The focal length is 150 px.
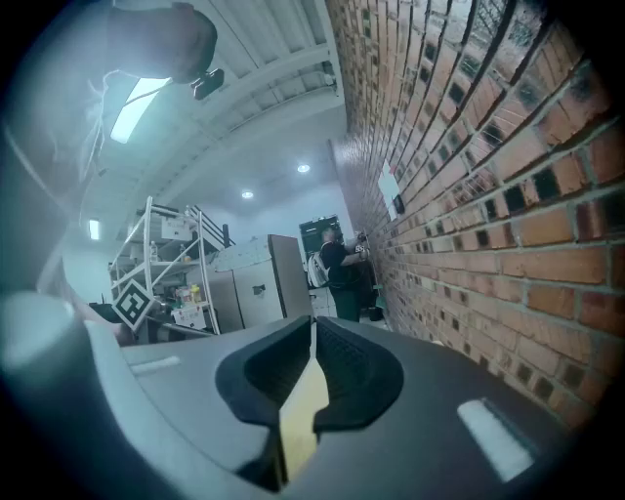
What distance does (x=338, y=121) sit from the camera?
123.9 cm

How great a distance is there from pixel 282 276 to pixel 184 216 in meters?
1.623

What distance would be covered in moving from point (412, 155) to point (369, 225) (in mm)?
1470

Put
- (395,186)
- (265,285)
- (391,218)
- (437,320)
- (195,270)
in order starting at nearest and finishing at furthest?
(437,320) → (395,186) → (391,218) → (265,285) → (195,270)

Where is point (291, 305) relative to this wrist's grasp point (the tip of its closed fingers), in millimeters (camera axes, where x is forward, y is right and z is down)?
(2232, -342, 970)

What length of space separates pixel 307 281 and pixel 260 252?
129.3 cm

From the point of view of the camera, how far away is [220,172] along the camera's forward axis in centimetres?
155.3

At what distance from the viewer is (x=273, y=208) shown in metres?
5.967

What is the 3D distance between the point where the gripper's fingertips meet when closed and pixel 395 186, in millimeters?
850

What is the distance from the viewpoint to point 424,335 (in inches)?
25.95

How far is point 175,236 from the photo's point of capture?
43.03 inches

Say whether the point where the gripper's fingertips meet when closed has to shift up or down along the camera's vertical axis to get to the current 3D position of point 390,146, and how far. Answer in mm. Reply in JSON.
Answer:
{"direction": "up", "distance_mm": 533}

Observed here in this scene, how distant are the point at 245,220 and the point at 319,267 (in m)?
5.027

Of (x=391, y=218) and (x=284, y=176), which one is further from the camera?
(x=284, y=176)

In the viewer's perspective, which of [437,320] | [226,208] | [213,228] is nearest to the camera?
[437,320]

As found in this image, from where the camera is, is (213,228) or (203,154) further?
(213,228)

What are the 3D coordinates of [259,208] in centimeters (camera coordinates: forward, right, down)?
(594.1, -224.9, -150.8)

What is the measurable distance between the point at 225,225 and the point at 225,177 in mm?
3747

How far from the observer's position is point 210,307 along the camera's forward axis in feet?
4.112

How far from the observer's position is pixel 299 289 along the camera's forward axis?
2703 millimetres

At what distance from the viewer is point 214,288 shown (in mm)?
2614

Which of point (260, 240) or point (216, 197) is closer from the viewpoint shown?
point (260, 240)

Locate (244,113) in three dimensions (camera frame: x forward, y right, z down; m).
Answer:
(1.214, -0.743, -1.431)

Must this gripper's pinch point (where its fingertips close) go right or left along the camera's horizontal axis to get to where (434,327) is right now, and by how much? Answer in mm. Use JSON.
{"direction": "right", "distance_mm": 605}

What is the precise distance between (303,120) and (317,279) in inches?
69.33

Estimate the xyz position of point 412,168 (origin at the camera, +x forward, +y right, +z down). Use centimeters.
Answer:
(48.2, 39.9, -30.2)

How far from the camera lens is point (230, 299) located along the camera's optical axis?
2.464m
